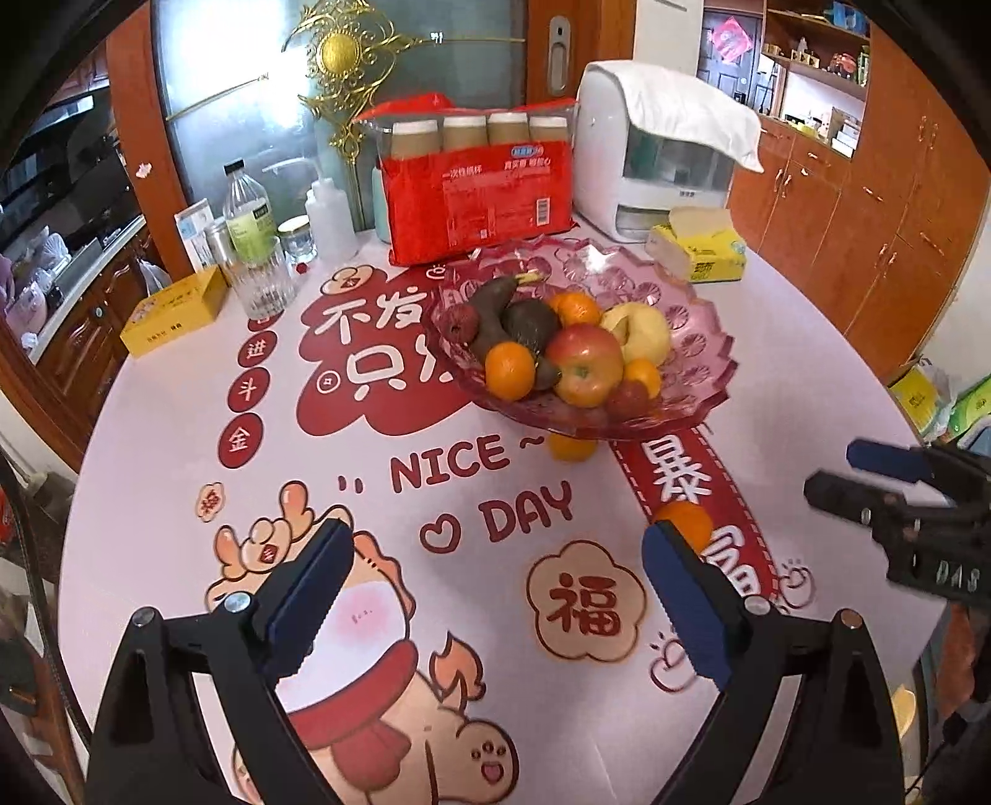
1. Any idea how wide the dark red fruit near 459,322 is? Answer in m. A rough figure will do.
It measures about 0.03 m.
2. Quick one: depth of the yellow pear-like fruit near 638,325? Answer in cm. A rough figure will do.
It's 30 cm away.
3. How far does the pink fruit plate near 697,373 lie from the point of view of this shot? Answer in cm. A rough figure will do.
Approximately 29 cm.
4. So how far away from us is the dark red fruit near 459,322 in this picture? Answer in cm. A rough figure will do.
It's roughly 28 cm from the lens.
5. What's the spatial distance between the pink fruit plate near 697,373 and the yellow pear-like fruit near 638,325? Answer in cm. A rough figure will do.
My estimate is 7 cm.
